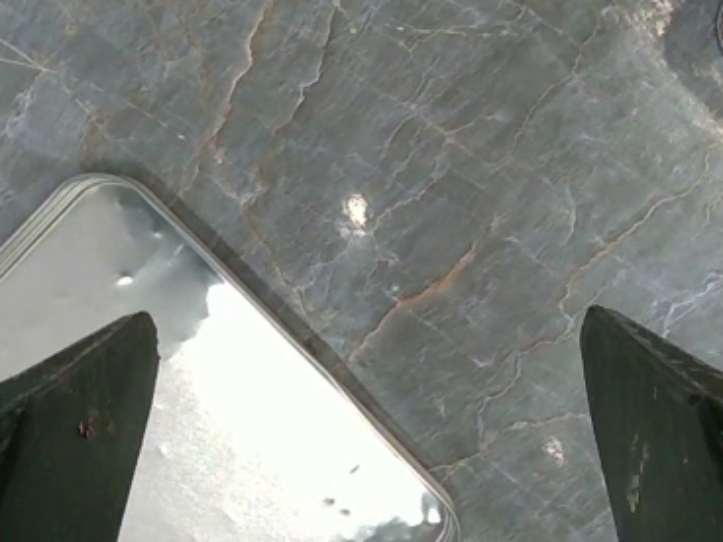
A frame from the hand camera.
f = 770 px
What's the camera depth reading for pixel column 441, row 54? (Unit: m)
0.240
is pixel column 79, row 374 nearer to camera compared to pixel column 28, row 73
yep
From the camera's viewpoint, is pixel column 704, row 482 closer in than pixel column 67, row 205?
yep
